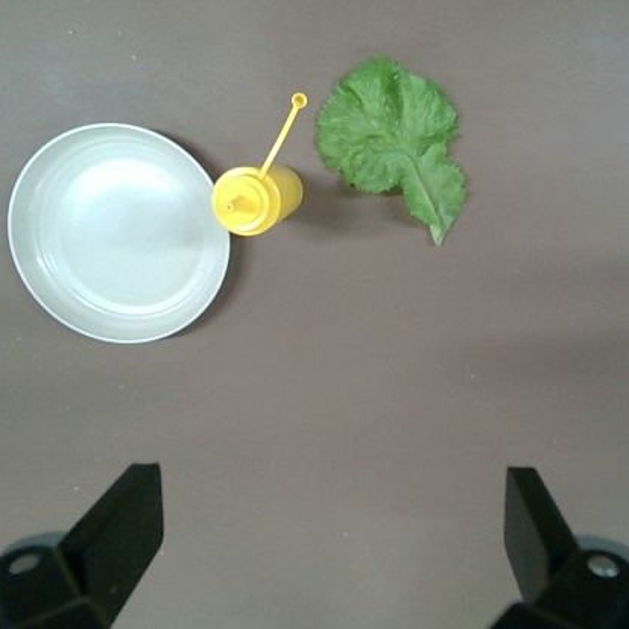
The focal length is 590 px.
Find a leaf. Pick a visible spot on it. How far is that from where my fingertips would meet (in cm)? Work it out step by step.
Where the fingertips would meet: at (338, 480), depth: about 16.4 cm
Leaf: at (385, 123), depth: about 51.4 cm
Ahead = object depth - fingertip depth = 51.4 - 16.4 = 35.0 cm
Right of the fingertips: about 1.7 cm
Down from the fingertips: about -18.5 cm
Distance = sqrt(ahead^2 + right^2 + down^2) = sqrt(35.0^2 + 1.7^2 + (-18.5)^2) = 39.6 cm
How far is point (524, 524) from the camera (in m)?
0.128
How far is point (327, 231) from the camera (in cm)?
54.9
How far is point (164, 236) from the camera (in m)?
0.541
